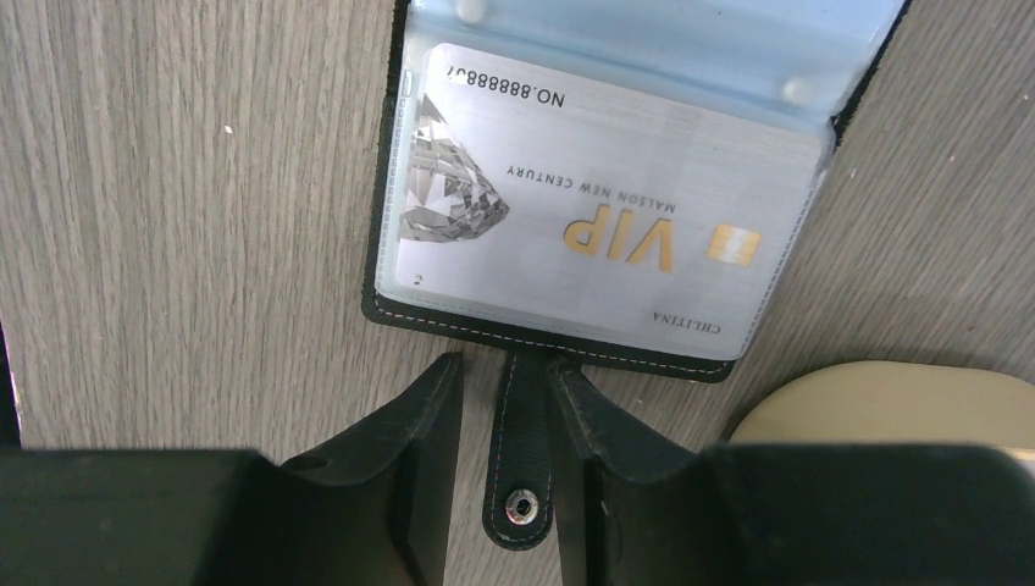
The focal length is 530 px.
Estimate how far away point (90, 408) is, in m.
0.157
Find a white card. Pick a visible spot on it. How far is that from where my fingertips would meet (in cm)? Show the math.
Where the fingertips would meet: pixel (500, 363), depth ≈ 14.9 cm
White card: pixel (598, 204), depth ≈ 11.6 cm
Ahead = object depth - fingertip depth = 11.6 - 14.9 = -3.3 cm
Right of the fingertips ≈ 2.2 cm
Down from the fingertips ≈ -3.9 cm
Distance = √(ahead² + right² + down²) = √((-3.3)² + 2.2² + (-3.9)²) = 5.6 cm
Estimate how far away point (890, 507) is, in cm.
3.1
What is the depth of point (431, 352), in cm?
14.9
